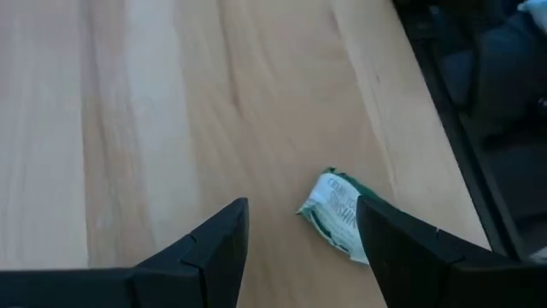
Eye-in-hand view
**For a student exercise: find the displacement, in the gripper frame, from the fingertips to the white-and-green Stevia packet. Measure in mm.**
To get to the white-and-green Stevia packet: 14 millimeters to the right, 13 millimeters down and 18 millimeters forward.

